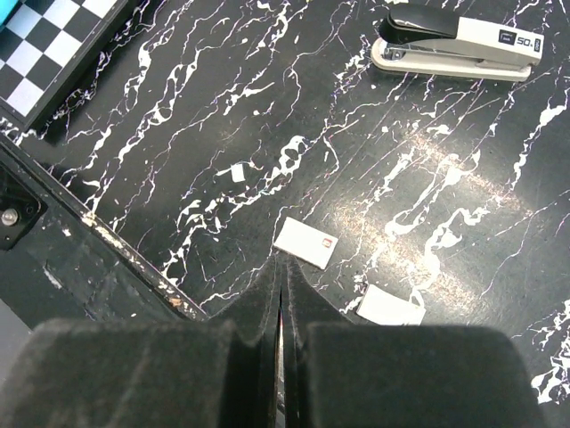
Exceeds 60 millimetres in width: the small white scrap at (299, 240)? (Y/N)

N

Along whichever side is longest, how long is the small white scrap at (299, 240)? A rough figure will do.

52 millimetres

What depth would a depth sensor at the camera report for the stapler at (424, 39)? A rough figure will do.

316 millimetres

Guess how far the small white scrap at (299, 240) is from the lens. A rough figure will do.

330 millimetres

